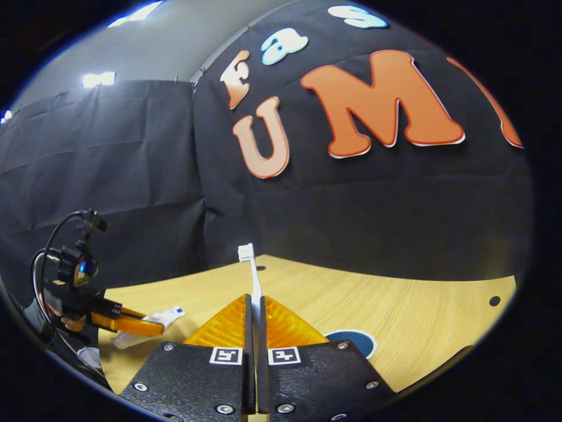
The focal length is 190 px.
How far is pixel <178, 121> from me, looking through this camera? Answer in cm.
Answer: ~80.8cm
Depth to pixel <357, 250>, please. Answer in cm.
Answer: ~49.5cm
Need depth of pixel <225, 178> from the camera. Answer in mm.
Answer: ~816mm
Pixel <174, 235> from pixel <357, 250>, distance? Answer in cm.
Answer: ~80.5cm
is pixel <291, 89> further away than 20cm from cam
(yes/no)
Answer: yes
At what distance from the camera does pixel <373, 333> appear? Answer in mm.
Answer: ~235mm
